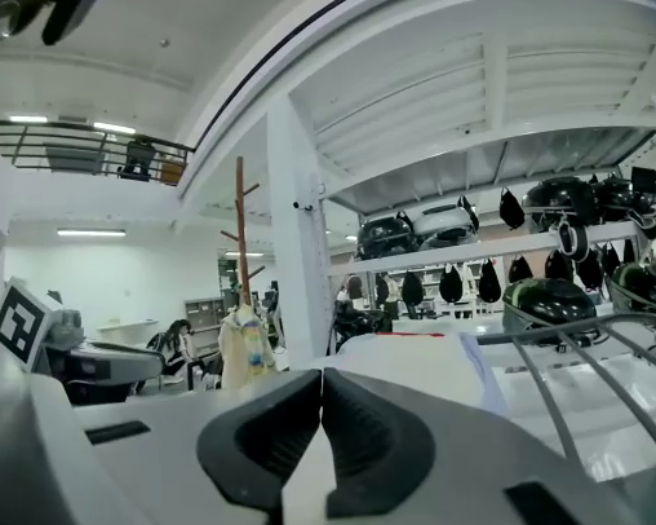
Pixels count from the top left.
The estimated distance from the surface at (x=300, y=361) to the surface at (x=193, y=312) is 361 centimeters.
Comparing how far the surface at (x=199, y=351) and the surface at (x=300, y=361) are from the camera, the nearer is the surface at (x=300, y=361).
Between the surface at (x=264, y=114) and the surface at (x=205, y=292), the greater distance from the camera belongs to the surface at (x=205, y=292).
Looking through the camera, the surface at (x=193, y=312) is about 344 centimeters away.
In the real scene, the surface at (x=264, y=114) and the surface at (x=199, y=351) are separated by 416 centimeters, point to point.
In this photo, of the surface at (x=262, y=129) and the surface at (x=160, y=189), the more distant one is the surface at (x=160, y=189).
